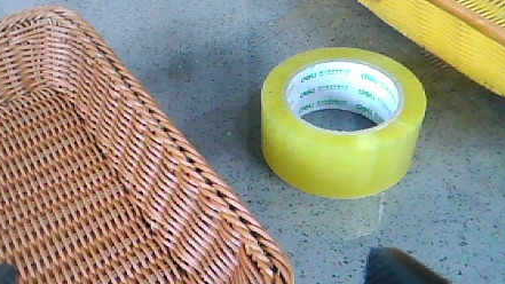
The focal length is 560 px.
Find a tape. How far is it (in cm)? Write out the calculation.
Pixel: (328, 163)
Edges: (262, 123), (420, 123)
Size in the image = 420 - 262 = 158 px
Actual size ≈ 10.2 cm
Distance from the camera = focal length * actual size / size in the image = 560 * 10.2 / 158 = 36.2 cm
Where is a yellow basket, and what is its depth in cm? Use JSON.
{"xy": [475, 14], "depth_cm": 39.2}
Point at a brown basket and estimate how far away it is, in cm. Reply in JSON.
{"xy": [2, 142], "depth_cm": 42.8}
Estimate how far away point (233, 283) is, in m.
0.30
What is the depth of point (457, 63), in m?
0.44
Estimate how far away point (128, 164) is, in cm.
38.4
